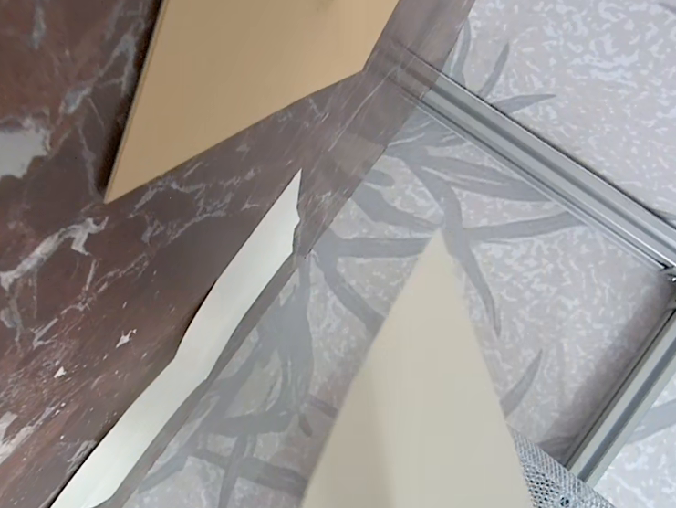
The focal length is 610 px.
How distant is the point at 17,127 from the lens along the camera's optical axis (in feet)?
0.368

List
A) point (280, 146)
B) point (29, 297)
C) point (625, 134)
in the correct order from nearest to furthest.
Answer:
point (29, 297)
point (280, 146)
point (625, 134)

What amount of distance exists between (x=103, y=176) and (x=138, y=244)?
5.7 cm

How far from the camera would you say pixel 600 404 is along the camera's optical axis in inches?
30.51

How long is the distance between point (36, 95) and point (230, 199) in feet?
0.563

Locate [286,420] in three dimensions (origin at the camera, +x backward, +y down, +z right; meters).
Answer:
(-0.738, 0.190, -0.066)

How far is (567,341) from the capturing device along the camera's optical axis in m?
0.789

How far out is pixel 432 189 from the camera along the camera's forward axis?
0.812 metres

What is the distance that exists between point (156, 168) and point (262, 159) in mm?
113

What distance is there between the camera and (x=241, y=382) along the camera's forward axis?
2.431 ft

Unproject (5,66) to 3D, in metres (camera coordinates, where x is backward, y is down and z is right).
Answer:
(-0.100, -0.031, -0.058)

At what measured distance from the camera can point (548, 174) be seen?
80.4 centimetres

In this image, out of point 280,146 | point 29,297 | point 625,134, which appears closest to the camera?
point 29,297

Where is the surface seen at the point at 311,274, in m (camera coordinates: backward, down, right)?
(-0.778, 0.026, -0.039)

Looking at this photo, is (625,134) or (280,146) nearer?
(280,146)

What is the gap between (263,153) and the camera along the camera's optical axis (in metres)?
0.283

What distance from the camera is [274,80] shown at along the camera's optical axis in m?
0.234

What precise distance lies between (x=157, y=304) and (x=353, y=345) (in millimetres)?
508

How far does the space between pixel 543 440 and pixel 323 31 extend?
0.626 m

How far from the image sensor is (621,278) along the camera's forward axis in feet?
2.649

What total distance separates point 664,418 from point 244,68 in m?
0.733
